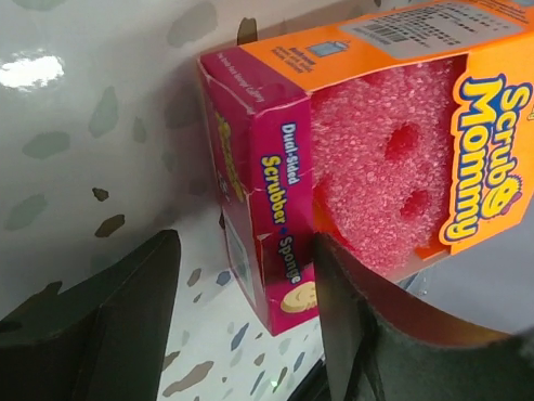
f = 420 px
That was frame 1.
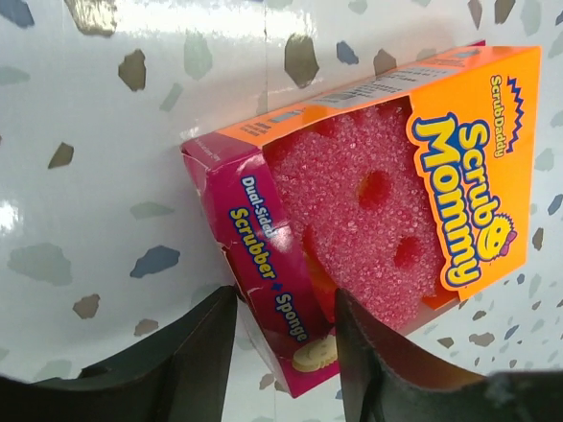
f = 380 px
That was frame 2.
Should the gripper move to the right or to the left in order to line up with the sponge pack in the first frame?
right
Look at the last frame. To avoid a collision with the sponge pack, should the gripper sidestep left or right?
left
